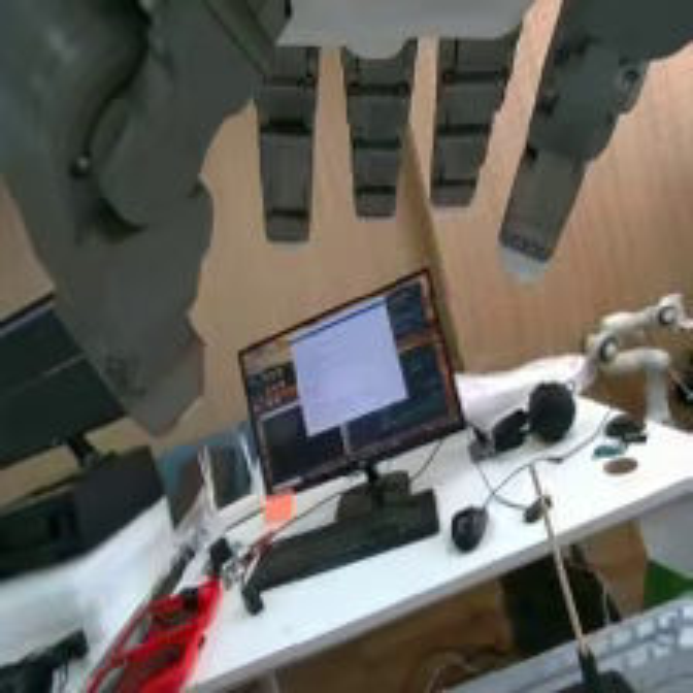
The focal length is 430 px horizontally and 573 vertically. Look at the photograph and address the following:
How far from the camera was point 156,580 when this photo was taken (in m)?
1.197

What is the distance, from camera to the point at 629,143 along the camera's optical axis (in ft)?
8.529

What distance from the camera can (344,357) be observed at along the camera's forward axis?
3.624 ft

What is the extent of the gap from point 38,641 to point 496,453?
115.1 cm

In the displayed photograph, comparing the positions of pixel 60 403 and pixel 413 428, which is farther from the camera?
pixel 60 403

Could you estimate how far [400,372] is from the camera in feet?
3.534

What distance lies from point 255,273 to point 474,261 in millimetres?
1375

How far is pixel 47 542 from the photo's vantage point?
106.5cm

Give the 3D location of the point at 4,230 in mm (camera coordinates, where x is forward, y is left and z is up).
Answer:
(2762, 2275, 568)

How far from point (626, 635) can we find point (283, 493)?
83.2 centimetres

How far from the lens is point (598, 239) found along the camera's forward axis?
2.598 m

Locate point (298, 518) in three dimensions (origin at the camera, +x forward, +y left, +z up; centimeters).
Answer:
(118.1, 14.6, -36.4)

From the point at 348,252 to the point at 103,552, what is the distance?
6.493 ft

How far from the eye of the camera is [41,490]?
1185mm

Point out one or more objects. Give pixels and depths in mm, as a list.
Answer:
- keyboard (348, 546): 914 mm
- monitor (351, 382): 1098 mm

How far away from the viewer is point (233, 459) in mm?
2345

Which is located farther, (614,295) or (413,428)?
(614,295)

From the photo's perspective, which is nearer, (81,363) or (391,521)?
(391,521)
